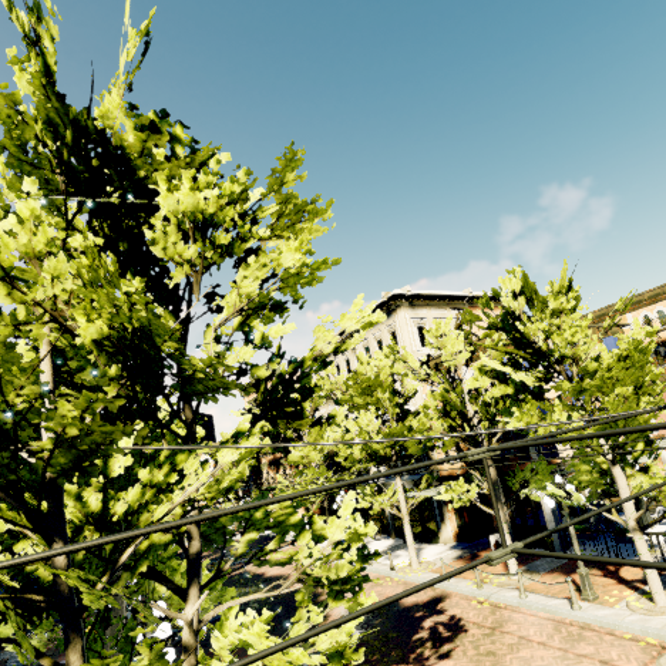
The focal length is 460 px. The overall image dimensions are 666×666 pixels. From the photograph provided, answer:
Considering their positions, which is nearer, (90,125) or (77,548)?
(77,548)

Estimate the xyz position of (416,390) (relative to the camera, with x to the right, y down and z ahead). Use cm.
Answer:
(448, 307, 2351)

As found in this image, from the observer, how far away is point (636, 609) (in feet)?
37.4

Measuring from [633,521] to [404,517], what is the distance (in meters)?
10.9

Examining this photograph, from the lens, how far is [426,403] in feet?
58.1

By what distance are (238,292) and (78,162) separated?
2320 millimetres

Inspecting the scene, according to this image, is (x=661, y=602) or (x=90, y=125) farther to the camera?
(x=661, y=602)

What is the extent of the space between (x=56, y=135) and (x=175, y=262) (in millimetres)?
1722

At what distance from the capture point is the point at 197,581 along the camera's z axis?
6025 millimetres

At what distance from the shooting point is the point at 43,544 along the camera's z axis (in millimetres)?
6049

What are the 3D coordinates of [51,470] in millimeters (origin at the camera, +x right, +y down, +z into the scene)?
(-2728, 1365, 4752)

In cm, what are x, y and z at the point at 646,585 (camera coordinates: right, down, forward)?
(967, 778, 1276)

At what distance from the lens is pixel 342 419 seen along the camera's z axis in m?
30.8

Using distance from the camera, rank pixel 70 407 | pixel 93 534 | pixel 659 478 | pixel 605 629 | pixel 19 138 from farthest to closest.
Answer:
pixel 605 629
pixel 659 478
pixel 93 534
pixel 19 138
pixel 70 407

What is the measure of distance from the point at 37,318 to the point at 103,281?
2.28 feet

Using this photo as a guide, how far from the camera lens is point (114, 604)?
4.17 m

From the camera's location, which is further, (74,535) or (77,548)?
(74,535)

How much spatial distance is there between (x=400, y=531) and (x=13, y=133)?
1083 inches

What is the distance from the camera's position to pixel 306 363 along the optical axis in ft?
22.5

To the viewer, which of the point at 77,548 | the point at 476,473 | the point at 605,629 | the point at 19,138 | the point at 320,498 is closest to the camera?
the point at 77,548

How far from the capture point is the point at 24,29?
472cm

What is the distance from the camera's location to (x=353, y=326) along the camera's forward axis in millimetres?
6969

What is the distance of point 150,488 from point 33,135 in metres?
4.39
